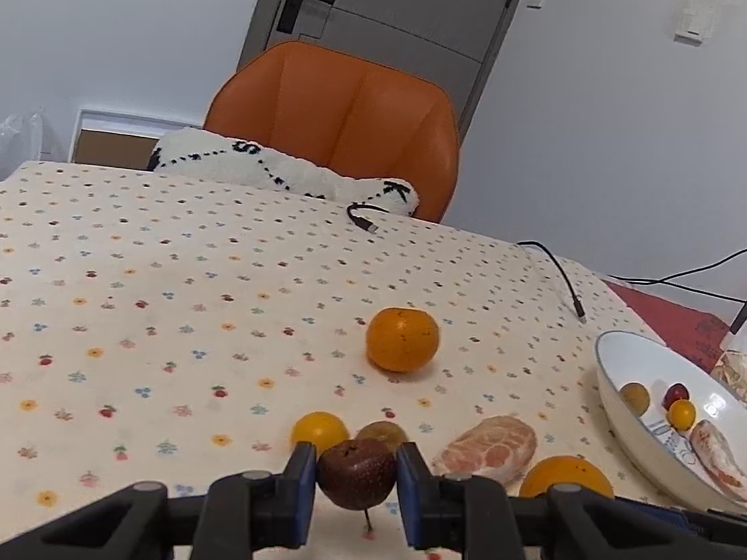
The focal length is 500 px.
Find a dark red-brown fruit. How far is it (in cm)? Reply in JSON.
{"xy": [355, 472], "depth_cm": 14.3}
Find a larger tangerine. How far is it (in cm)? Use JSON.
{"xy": [402, 338], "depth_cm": 27.7}
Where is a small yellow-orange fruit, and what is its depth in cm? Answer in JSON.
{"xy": [320, 430], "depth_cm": 20.7}
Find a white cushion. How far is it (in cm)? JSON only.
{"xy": [285, 167], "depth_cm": 82.3}
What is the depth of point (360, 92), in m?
0.890
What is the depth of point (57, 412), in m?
0.186
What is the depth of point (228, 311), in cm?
29.3
